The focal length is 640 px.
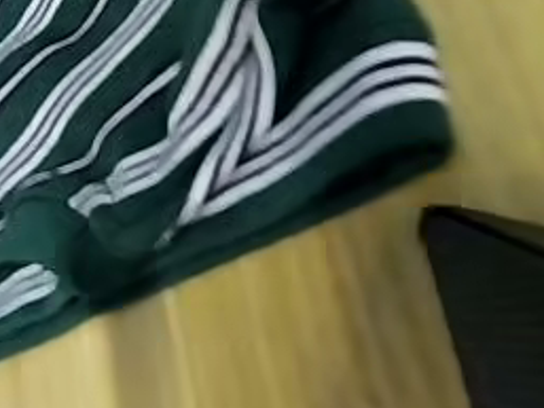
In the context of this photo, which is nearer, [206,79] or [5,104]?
[206,79]

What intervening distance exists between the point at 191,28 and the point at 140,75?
1.9 cm

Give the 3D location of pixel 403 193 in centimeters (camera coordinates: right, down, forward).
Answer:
(2.2, -0.2, 11.5)

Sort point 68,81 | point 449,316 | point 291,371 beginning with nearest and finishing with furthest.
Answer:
point 449,316
point 291,371
point 68,81

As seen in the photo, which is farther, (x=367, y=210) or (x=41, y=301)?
(x=41, y=301)

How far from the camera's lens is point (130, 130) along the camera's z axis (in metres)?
0.148

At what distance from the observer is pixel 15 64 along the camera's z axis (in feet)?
0.586

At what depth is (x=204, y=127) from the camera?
131mm

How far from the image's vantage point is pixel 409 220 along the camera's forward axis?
0.114 metres

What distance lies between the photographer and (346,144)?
0.117m

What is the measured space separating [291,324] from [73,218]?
0.204 ft

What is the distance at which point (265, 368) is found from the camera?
0.128 meters

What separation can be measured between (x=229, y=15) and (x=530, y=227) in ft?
0.232

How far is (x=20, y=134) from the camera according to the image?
0.173 metres

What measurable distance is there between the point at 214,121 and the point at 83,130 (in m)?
0.046

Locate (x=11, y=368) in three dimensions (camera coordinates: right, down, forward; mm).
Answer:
(-74, 47, 178)

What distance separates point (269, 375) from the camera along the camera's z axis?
128mm

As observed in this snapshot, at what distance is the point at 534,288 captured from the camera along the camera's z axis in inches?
3.02

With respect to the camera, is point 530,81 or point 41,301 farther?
point 41,301

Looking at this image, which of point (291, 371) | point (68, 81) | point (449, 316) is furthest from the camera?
point (68, 81)

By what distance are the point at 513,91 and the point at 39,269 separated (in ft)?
0.384

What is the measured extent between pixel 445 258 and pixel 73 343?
0.104 meters

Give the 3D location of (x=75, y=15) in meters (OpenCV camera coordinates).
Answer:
(-0.053, -0.051, 0.164)
